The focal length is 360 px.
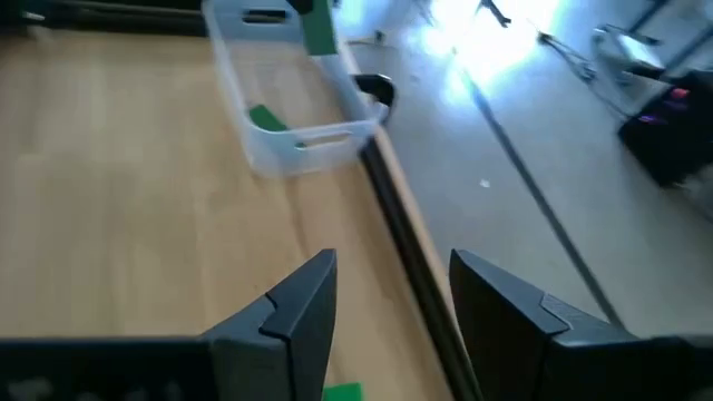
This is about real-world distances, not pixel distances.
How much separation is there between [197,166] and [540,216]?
5.780 ft

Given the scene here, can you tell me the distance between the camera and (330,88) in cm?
47.8

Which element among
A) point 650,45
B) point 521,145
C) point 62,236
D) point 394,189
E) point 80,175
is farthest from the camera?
point 650,45

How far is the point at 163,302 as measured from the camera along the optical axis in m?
0.29

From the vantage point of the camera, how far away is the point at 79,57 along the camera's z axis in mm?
385

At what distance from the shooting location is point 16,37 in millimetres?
375

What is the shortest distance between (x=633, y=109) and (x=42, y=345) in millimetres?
3344

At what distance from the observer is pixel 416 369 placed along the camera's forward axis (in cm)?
32.0

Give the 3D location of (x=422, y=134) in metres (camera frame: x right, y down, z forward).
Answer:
(0.304, -0.342, 1.831)

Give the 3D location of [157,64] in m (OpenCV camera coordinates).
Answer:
(-0.238, -0.159, 0.414)

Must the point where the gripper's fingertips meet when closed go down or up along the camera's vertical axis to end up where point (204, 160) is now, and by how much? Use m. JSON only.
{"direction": "up", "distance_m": 0.060}

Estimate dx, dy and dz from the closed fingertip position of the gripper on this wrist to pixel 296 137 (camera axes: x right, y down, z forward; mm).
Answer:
(-71, -77, 223)

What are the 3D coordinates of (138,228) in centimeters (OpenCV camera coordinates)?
(-19.5, 2.4, 31.1)

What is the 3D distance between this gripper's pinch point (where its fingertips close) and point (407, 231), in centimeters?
28.6

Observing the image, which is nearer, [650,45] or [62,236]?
[62,236]

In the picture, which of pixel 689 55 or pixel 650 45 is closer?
pixel 689 55

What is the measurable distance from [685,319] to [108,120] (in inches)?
92.41

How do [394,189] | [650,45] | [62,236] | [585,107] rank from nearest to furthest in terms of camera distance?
[62,236]
[394,189]
[585,107]
[650,45]

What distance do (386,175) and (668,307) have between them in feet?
6.62

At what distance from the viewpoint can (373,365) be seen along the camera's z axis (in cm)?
31.1

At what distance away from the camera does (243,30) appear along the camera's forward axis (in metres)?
0.44

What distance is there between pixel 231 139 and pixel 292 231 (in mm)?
125

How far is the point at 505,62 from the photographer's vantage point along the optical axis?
2466 mm

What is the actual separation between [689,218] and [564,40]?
1.66 metres

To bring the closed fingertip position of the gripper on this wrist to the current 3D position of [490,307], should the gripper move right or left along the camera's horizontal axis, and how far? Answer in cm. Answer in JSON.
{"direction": "right", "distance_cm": 1.7}

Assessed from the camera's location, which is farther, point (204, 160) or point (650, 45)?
point (650, 45)

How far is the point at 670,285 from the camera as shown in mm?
1800
